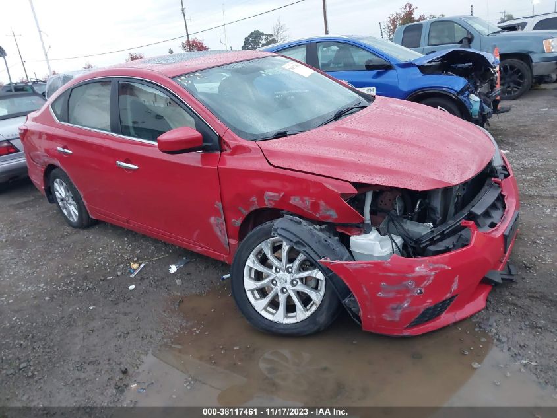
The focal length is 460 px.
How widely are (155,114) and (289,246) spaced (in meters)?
1.59

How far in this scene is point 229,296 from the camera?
11.4ft

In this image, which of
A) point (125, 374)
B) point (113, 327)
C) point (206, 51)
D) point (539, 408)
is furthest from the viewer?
point (206, 51)

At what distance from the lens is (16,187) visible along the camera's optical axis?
7.20 m

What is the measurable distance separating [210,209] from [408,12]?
30412 millimetres

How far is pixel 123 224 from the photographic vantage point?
166 inches

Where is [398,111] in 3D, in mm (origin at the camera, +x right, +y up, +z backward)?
(955, 775, -3624)

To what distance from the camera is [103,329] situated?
129 inches

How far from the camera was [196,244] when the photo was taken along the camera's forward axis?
11.5 ft

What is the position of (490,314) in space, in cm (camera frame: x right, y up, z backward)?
(133, -66, -286)

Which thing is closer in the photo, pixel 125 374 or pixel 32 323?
pixel 125 374

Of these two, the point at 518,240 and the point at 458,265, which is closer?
the point at 458,265

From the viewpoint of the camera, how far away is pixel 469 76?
22.6 ft

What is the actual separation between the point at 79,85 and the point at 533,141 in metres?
6.16

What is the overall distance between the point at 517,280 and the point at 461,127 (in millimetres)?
1179

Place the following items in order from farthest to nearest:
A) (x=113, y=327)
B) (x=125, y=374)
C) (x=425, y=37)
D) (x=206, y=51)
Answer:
(x=425, y=37) → (x=206, y=51) → (x=113, y=327) → (x=125, y=374)

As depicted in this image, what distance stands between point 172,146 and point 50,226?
3.19 meters

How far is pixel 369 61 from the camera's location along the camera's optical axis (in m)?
6.52

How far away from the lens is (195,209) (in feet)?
10.9

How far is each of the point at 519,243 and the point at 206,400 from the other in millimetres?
2692

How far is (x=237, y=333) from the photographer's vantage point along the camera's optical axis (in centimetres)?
304

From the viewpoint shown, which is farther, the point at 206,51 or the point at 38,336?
the point at 206,51

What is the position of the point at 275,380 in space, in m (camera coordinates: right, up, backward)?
(-0.02, -0.96, -2.57)
